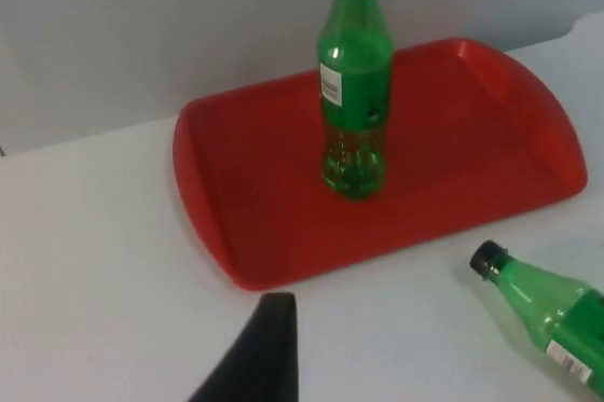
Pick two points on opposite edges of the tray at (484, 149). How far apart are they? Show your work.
Actual size ≈ 38.3 cm
Opposite edges: (185, 207), (558, 103)
Apparent size = sqrt((558 - 185)^2 + (207 - 103)^2) = 387 px
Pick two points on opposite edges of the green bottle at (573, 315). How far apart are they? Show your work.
Actual size ≈ 5.8 cm
Opposite edges: (546, 352), (593, 289)
Apparent size = sqrt((593 - 546)^2 + (352 - 289)^2) = 79 px
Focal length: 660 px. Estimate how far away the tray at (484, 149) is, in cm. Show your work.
Distance = focal length * actual size / apparent size = 660 * 38.3 / 387 = 65.3 cm
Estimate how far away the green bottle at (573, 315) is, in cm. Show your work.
Distance = focal length * actual size / apparent size = 660 * 5.8 / 79 = 48.5 cm
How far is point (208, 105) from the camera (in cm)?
70.2
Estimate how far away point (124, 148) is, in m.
0.682
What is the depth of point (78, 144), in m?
0.688
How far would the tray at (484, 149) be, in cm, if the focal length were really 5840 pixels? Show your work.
Distance = focal length * actual size / apparent size = 5840 * 38.3 / 387 = 578.0 cm
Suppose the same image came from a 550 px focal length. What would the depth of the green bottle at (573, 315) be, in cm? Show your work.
Distance = focal length * actual size / apparent size = 550 * 5.8 / 79 = 40.4 cm
